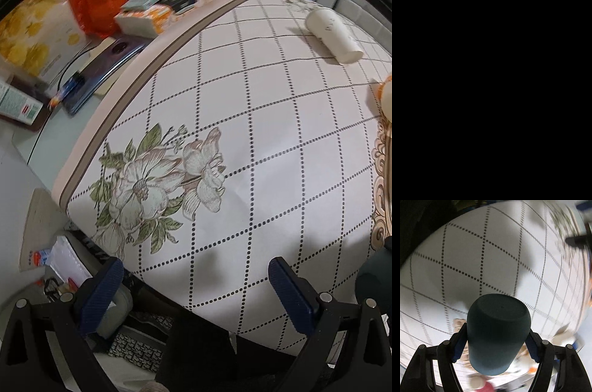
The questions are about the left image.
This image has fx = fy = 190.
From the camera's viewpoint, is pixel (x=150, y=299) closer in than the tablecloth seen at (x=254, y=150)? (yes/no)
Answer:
No
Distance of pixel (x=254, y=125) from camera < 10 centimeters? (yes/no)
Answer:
No
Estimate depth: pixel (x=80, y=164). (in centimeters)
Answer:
Around 20.7 centimeters
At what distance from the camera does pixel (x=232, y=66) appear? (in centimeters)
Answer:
Around 18.9 centimeters
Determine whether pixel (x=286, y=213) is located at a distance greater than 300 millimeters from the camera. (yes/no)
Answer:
No
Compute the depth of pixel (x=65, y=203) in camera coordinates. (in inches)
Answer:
Around 8.1 inches
